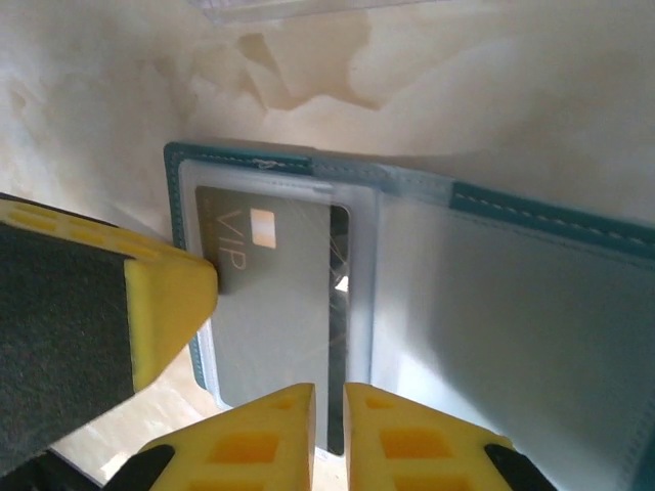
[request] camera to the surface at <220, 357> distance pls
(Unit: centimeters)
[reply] 14.9 centimeters
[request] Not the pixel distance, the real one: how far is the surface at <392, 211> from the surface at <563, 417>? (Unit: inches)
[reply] 2.7 inches
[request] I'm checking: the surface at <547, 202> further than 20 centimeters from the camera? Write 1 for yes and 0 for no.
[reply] 0
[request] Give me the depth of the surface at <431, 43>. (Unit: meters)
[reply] 0.089 meters
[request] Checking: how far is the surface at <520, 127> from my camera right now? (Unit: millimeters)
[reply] 87 millimeters
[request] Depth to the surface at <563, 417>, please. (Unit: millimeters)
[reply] 101 millimeters
